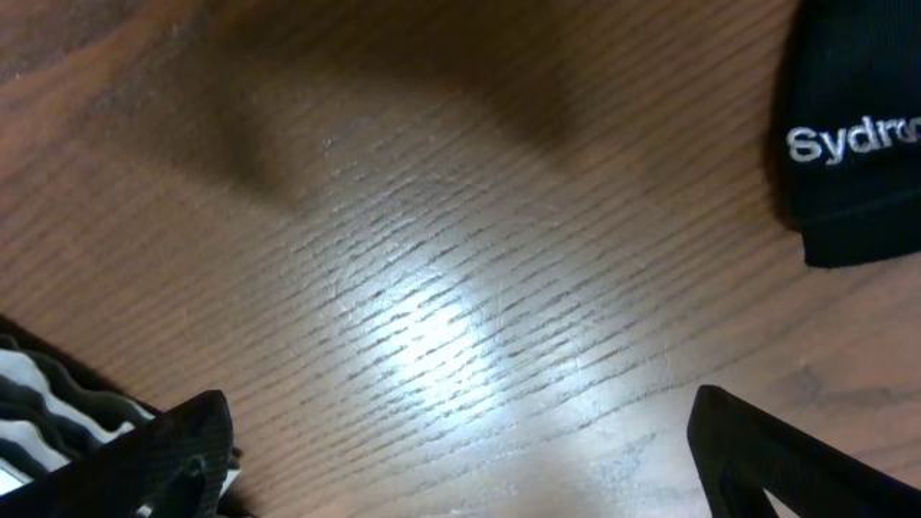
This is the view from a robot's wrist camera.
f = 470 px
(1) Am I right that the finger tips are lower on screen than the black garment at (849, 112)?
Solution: yes
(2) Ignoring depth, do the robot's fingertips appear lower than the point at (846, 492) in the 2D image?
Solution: no
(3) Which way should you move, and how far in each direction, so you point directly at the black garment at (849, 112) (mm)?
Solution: right by 100 millimeters; up by 56 millimeters
